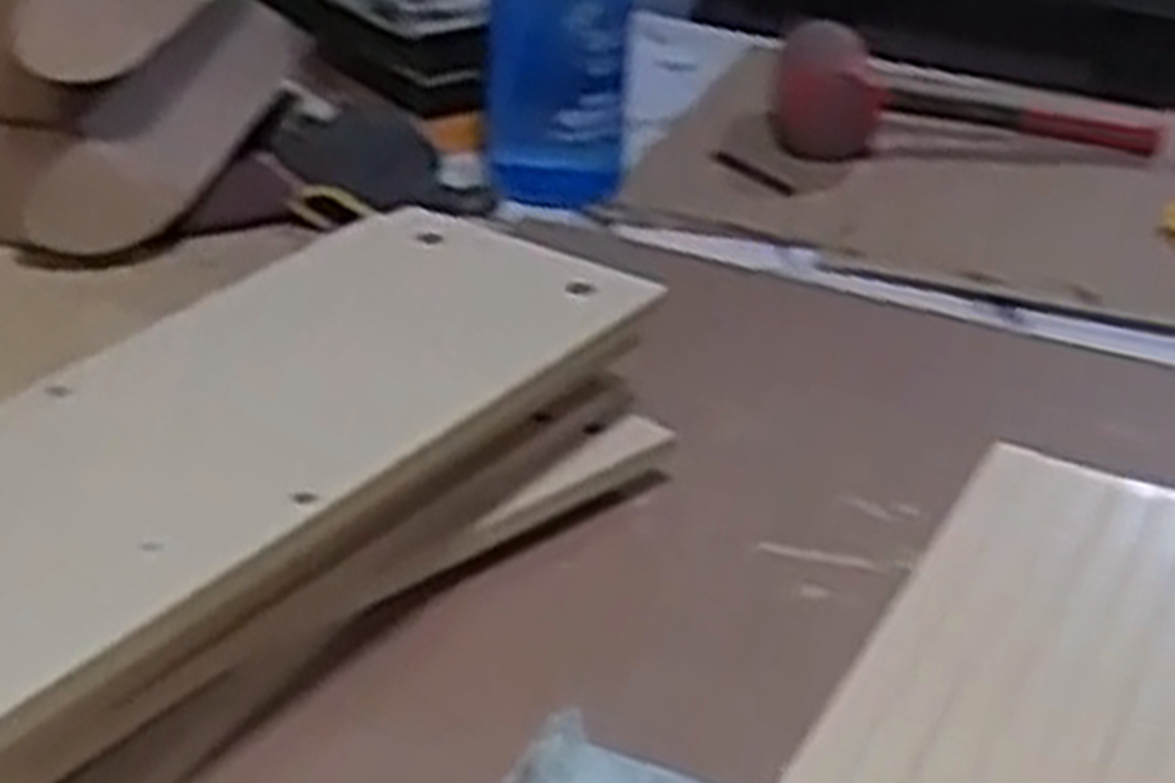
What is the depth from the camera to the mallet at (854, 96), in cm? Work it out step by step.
Edges: (783, 37), (1153, 157)
Physical size across the view: about 33.1 cm
Size in pixels = sqrt((1153 - 783)^2 + (157 - 37)^2) = 389 px
Focal length: about 1750 px
Distance = focal length * physical size / size in pixels = 1750 * 33.1 / 389 = 148.9 cm
